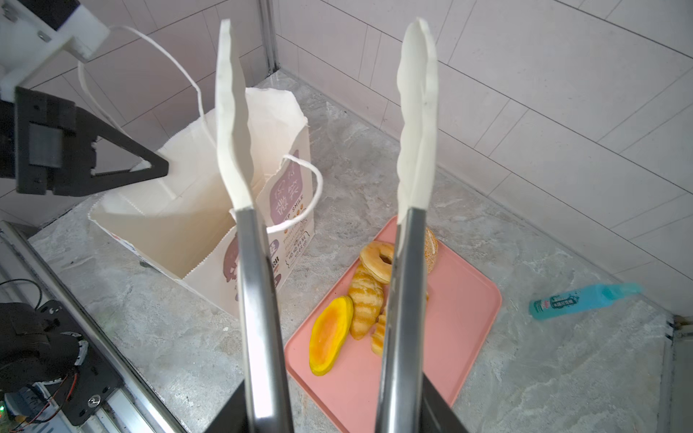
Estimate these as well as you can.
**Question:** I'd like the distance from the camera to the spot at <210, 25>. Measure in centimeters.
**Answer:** 60.5 centimetres.

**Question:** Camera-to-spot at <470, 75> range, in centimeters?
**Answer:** 51.2 centimetres.

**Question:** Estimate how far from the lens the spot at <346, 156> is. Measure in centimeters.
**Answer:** 63.4 centimetres.

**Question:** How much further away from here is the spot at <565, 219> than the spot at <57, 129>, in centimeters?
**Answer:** 40.4 centimetres.

